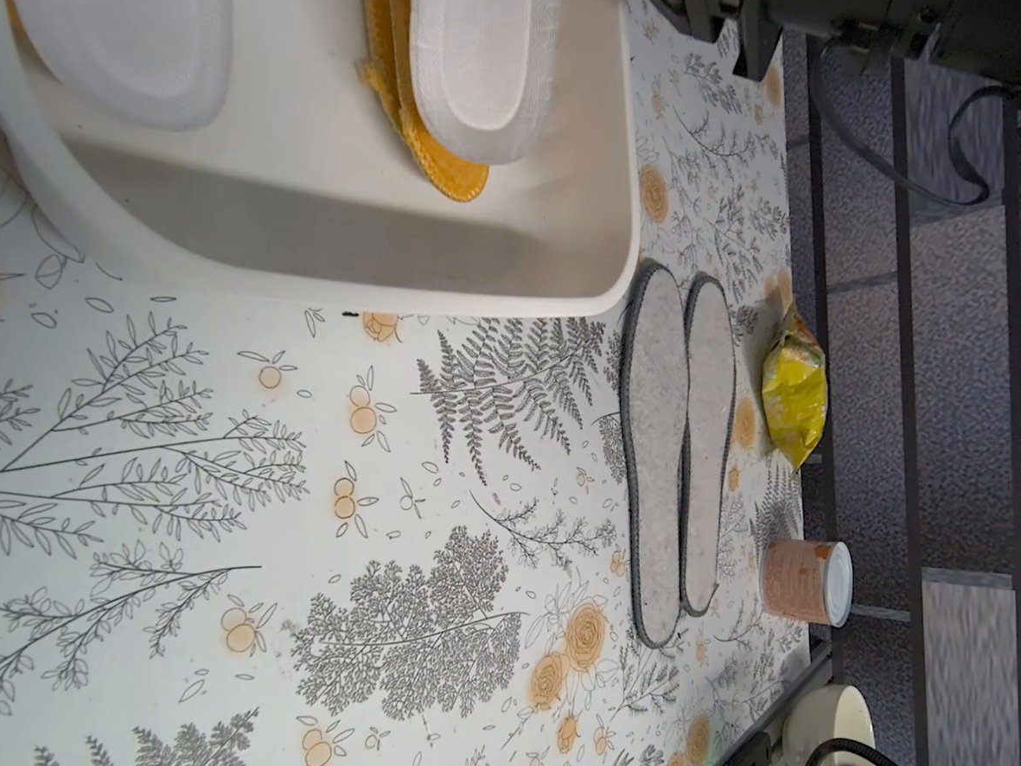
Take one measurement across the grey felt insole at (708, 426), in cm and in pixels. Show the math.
True size ≈ 25.9 cm
Edges: (705, 611), (711, 279)
Size in the image = √((711 - 705)² + (611 - 279)²) = 332 px
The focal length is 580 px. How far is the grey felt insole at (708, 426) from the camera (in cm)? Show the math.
Depth = focal length · true size / size in the image = 580 · 25.9 / 332 = 45.2 cm
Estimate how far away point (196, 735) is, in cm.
20.9
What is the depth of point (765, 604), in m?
0.575
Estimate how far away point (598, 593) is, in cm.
38.2
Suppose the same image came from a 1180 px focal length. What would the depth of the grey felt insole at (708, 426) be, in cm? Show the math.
Depth = focal length · true size / size in the image = 1180 · 25.9 / 332 = 92.1 cm
